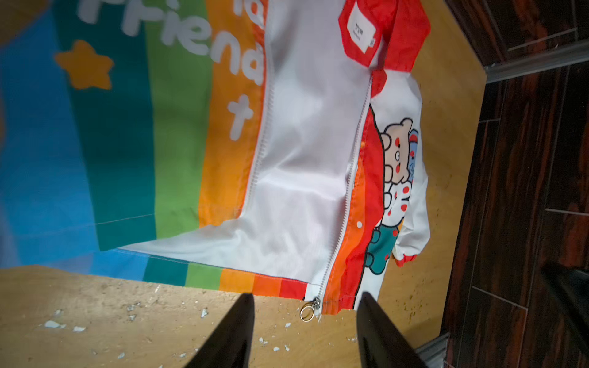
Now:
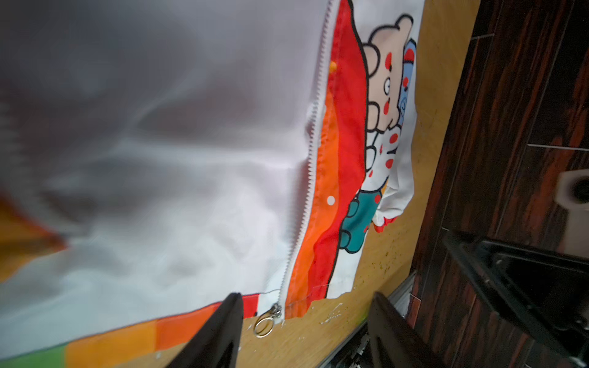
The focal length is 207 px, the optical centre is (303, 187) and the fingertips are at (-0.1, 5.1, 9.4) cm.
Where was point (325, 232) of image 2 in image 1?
[354, 250]
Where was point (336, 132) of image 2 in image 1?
[364, 181]
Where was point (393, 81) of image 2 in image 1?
[402, 153]
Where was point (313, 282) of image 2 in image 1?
[344, 291]
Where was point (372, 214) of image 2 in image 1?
[391, 245]
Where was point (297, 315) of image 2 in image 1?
[330, 313]
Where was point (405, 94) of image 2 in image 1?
[412, 161]
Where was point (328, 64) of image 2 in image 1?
[360, 143]
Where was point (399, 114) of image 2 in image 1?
[408, 174]
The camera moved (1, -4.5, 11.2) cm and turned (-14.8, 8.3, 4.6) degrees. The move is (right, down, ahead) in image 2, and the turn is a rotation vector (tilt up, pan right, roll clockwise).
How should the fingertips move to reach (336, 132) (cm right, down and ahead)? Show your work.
In image 1: (364, 181)
Lens distortion: small
Corrected for the turn = (364, 181) rotated by (14.8, -8.3, -4.6) degrees = (332, 123)
Disparity in y = 123 - 132 = -9 px, too small to triangulate
Depth ≈ 18.2 cm
Right of the camera ≈ 2.9 cm
Down from the camera ≈ -4.5 cm
Offset = (right, down, depth) - fingertips = (2.9, -4.5, 18.2) - (-0.1, 5.1, 9.4) = (3.0, -9.6, 8.8) cm
Between the fingers? no
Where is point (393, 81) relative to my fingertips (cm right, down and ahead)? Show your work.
In image 1: (402, 153)
Lens distortion: small
Corrected for the turn = (402, 153) rotated by (14.8, -8.3, -4.6) degrees = (368, 91)
Disparity in x = 368 - 393 = -25 px
Pixels from centre = 368 - 303 = 65 px
Depth = (focal length * move right - pixels from centre * move ahead) / disparity = (207 * 1 - 65 * 11.2) / (-25) = (207 - 728) / (-25) = -521 / (-25) = 20.8 cm
Right of the camera ≈ 9.1 cm
Down from the camera ≈ -10.0 cm
Offset = (right, down, depth) - fingertips = (9.1, -10.0, 20.8) - (-0.1, 5.1, 9.4) = (9.2, -15.1, 11.4) cm
Between the fingers? no
